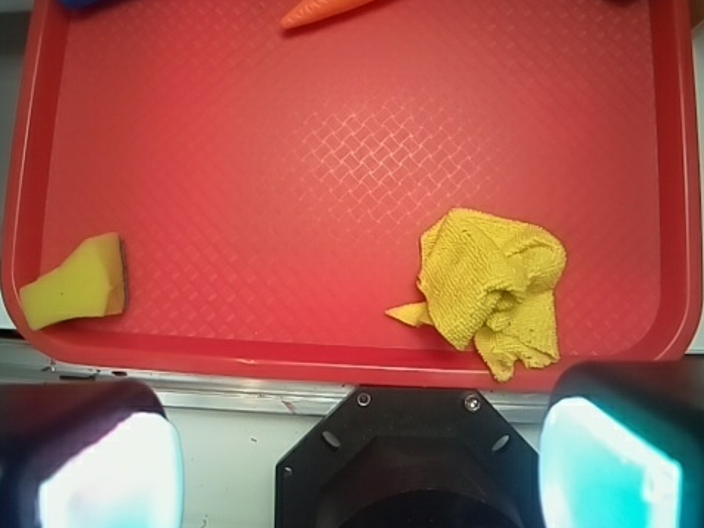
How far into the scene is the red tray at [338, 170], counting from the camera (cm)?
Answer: 31.1cm
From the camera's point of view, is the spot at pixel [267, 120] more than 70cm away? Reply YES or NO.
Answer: NO
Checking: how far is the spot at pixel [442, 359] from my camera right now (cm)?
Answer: 29.5cm
